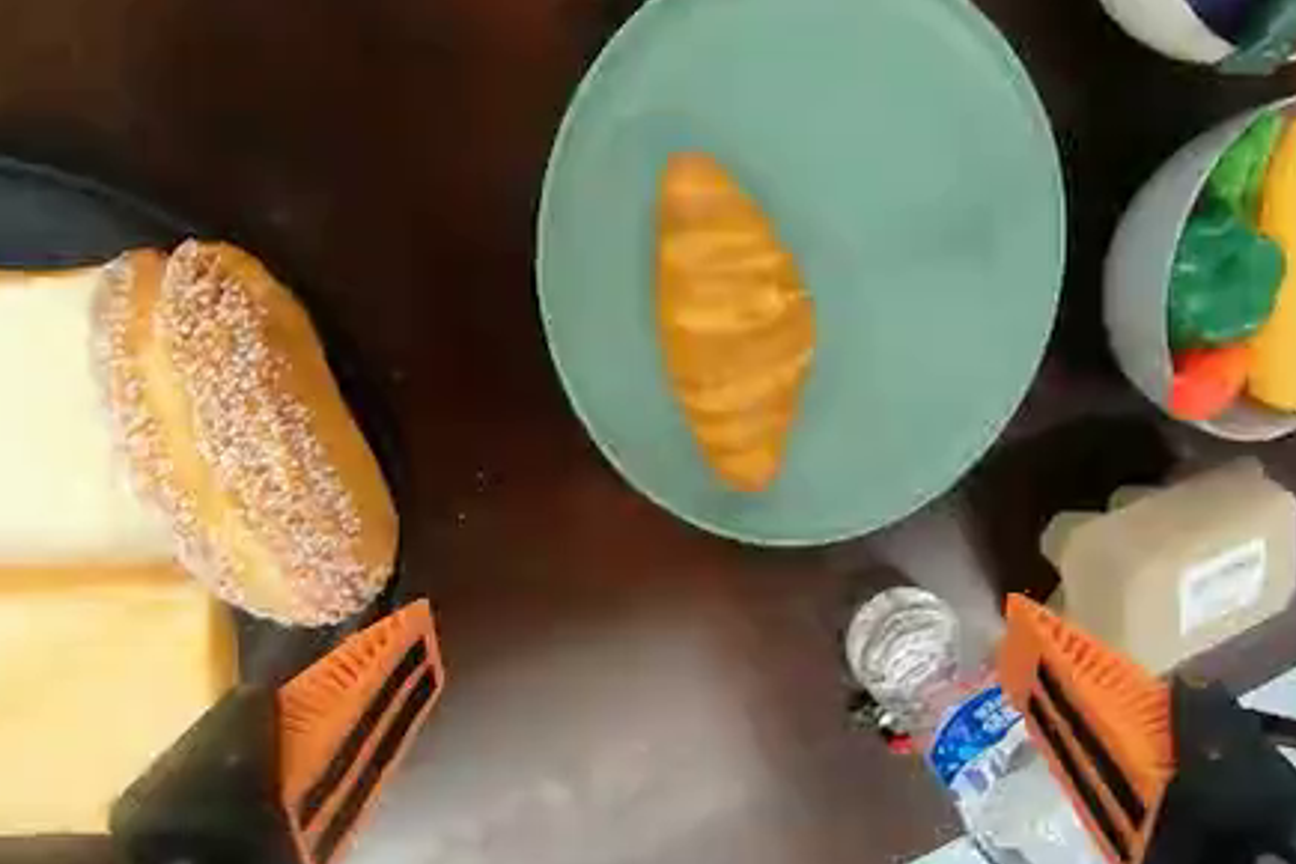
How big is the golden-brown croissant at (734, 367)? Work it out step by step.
Actual size ≈ 12.7 cm
Opposite edges: (734, 180), (734, 487)
Size in the image = 487 - 180 = 307 px
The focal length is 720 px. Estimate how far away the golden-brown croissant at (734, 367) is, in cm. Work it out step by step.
Depth = focal length · actual size / size in the image = 720 · 12.7 / 307 = 29.8 cm
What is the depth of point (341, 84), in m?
0.256
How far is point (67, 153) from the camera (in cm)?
23.8
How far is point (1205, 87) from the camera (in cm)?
37.2
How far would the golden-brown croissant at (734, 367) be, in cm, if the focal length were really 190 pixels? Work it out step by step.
Depth = focal length · actual size / size in the image = 190 · 12.7 / 307 = 7.9 cm
